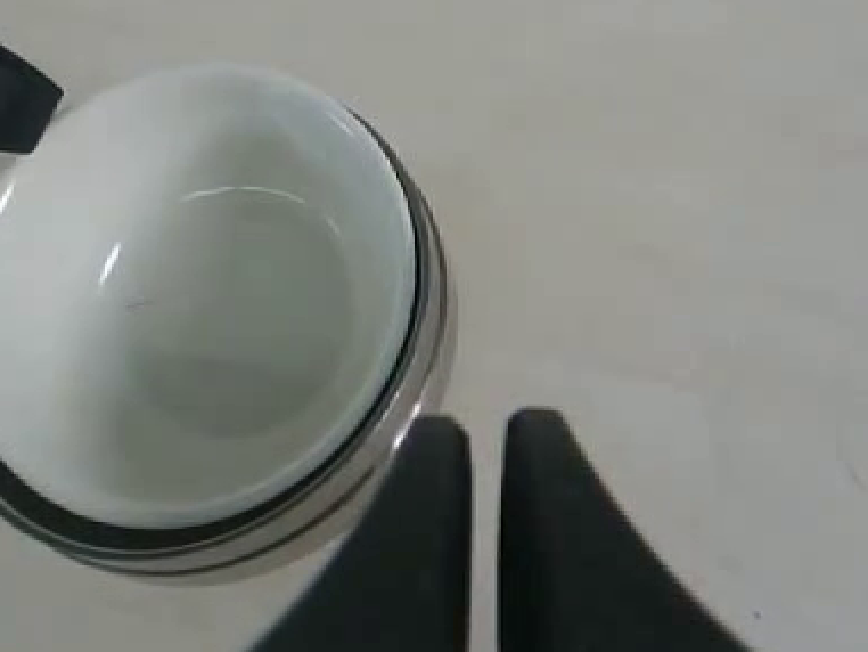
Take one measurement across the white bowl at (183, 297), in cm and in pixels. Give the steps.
True size: about 12.9 cm
Edges: (12, 470), (358, 124)
Apparent size = sqrt((358 - 12)^2 + (470 - 124)^2) = 489 px
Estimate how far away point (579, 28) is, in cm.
42.6
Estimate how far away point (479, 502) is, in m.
0.10
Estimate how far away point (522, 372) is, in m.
0.36
